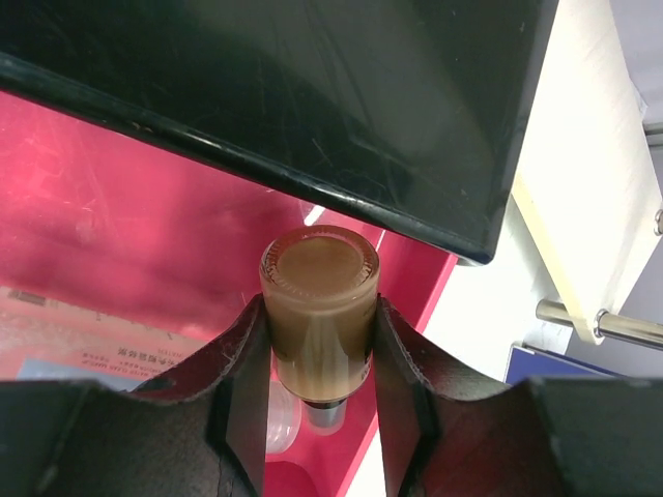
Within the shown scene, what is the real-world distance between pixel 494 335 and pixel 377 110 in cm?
39.3

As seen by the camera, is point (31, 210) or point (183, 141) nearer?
point (183, 141)

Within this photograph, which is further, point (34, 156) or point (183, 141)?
point (34, 156)

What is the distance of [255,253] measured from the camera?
0.15 meters

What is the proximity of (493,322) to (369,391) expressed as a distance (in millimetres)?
300

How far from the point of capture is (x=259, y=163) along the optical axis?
0.09 m

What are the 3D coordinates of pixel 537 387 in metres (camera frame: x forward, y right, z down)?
(0.038, 0.019, 0.013)

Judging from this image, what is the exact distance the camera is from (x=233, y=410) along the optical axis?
0.253 feet

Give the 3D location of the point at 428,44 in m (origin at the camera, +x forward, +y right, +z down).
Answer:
(0.112, 0.027, -0.057)

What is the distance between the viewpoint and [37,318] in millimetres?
125

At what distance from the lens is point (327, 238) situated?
0.13 metres

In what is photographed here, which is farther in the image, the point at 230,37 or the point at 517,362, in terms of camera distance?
the point at 517,362

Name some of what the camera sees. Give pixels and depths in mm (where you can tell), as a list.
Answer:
- black box (311, 83): 94 mm
- tan bottle (319, 280): 120 mm
- clear printed tube (83, 337)

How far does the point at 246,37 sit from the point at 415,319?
11.8cm

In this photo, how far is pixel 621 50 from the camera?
39.1cm

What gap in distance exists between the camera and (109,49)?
0.07m

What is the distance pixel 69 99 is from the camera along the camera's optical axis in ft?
0.23

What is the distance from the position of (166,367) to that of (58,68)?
0.11 m
